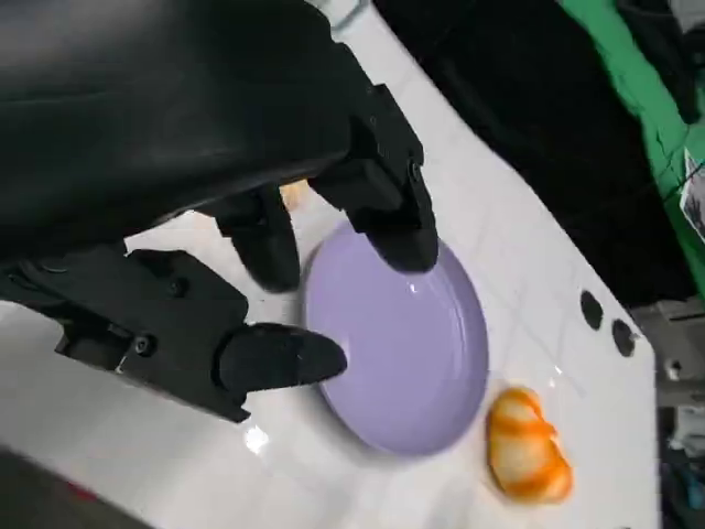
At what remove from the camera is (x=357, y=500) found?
0.980 ft

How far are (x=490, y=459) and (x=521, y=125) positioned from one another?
25.30 inches

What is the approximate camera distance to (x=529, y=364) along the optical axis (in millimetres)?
478

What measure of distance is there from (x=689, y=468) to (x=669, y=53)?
0.997 meters

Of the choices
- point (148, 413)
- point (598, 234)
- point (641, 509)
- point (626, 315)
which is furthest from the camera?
point (598, 234)

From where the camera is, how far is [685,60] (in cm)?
101.7

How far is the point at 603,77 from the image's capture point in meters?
0.708

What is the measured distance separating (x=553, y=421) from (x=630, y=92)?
0.577m

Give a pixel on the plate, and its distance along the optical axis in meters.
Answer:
(424,364), 0.372 meters

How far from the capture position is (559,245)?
2.004 ft

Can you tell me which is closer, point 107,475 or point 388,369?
point 107,475

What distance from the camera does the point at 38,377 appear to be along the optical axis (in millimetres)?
212

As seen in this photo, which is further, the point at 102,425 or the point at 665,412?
the point at 665,412

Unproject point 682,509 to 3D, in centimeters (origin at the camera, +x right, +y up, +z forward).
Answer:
(73.4, -55.4, 97.3)

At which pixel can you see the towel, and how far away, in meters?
(294, 194), 0.347 meters

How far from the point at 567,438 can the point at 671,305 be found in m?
0.605

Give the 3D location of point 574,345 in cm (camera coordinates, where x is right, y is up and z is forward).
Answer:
(27.6, -10.2, 55.2)

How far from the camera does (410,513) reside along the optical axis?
1.058 ft

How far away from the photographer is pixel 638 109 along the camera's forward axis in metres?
0.718
